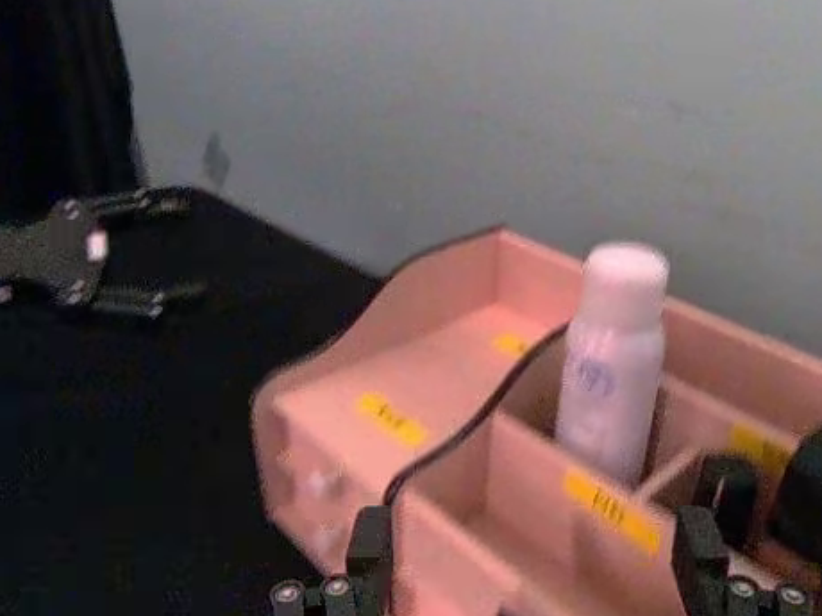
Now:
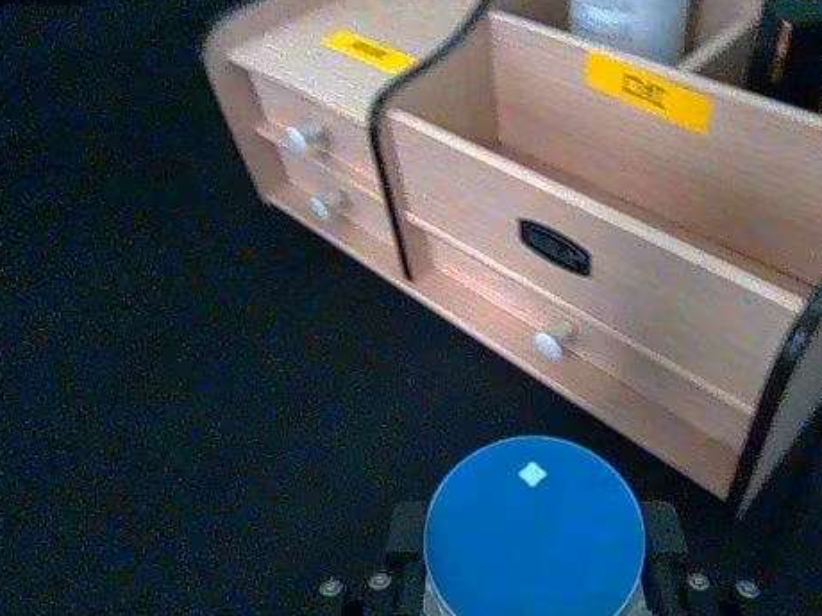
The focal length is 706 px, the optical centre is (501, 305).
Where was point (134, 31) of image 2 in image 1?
[180, 320]
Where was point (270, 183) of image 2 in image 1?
[278, 505]
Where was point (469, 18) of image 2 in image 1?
[476, 418]
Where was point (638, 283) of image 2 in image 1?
out of view
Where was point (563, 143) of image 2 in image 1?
[540, 524]
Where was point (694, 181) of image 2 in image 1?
[645, 586]
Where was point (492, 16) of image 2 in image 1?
[494, 418]
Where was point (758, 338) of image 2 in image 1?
out of view
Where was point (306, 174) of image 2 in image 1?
[315, 508]
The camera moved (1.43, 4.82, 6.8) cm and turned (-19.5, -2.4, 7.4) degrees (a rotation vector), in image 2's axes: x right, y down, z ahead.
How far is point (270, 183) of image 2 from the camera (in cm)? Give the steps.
In image 1: (278, 505)
Lens distortion: small
With the camera's turn undone = (278, 505) rotated by (19.5, 2.4, -7.4) degrees = (330, 283)
Disparity in y = 283 - 183 = 100 px
Pixels from centre = 283 - 305 = -22 px
Depth = (focal length * move down - pixels from centre * move ahead) / disparity = (706 * 4.82 - (-22) * 6.8) / 100 = (3402.92 - (-149.6)) / 100 = 3552.52 / 100 = 35.5 cm
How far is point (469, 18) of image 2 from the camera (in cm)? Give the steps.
In image 1: (476, 418)
Lens distortion: small
With the camera's turn undone = (476, 418) rotated by (19.5, 2.4, -7.4) degrees = (505, 176)
Disparity in y = 176 - 18 = 158 px
Pixels from centre = 176 - 305 = -129 px
Depth = (focal length * move down - pixels from centre * move ahead) / disparity = (706 * 4.82 - (-129) * 6.8) / 158 = (3402.92 - (-877.2)) / 158 = 4280.12 / 158 = 27.1 cm
